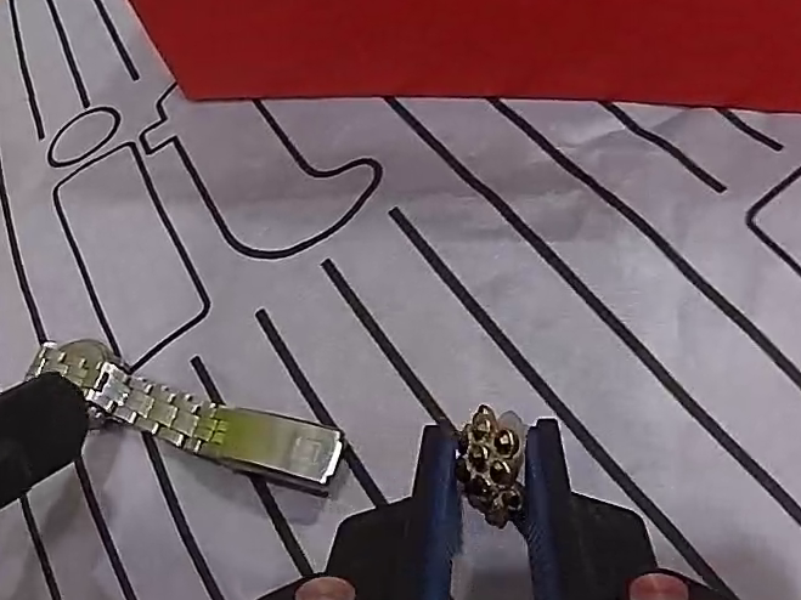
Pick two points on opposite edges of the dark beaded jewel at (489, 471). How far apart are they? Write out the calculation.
True size: about 2.0 cm
Edges: (488, 521), (492, 408)
Apparent size = sqrt((492 - 488)^2 + (521 - 408)^2) = 113 px
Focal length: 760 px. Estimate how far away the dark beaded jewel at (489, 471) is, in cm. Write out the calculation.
Depth = focal length * true size / apparent size = 760 * 2.0 / 113 = 13.5 cm
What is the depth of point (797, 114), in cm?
16.2
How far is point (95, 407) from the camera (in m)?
0.151
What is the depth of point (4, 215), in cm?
19.7
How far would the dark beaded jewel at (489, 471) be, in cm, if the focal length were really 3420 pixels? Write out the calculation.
Depth = focal length * true size / apparent size = 3420 * 2.0 / 113 = 60.5 cm
